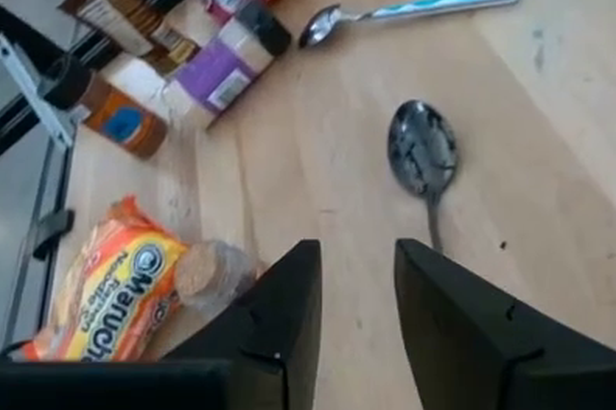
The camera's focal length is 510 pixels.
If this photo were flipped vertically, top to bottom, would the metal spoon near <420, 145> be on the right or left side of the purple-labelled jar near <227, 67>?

right

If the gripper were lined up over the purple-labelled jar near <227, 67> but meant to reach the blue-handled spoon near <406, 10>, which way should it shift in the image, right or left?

right

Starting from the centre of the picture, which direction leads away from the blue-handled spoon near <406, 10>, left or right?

left

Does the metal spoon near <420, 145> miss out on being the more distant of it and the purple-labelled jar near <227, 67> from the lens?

yes

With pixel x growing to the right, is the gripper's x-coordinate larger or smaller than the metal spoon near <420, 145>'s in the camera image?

smaller

